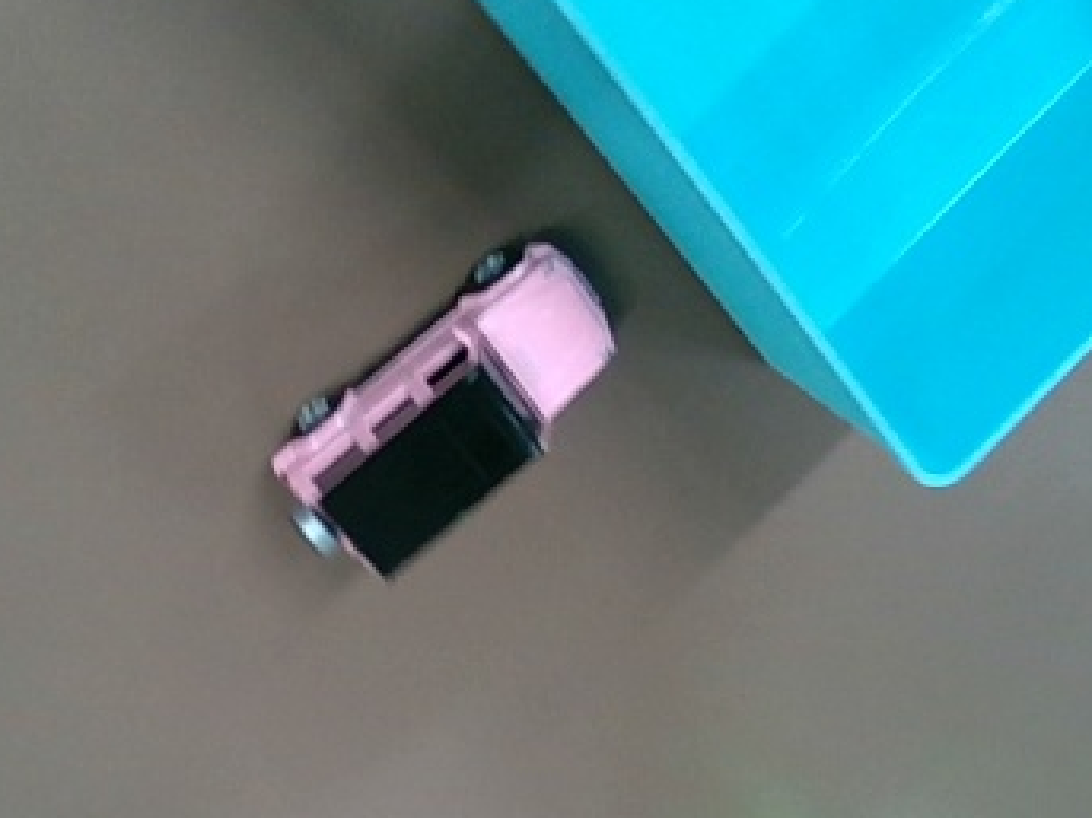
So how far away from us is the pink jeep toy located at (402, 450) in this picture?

41.7cm

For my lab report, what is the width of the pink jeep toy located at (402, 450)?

5.9cm

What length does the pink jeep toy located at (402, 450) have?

13.1cm

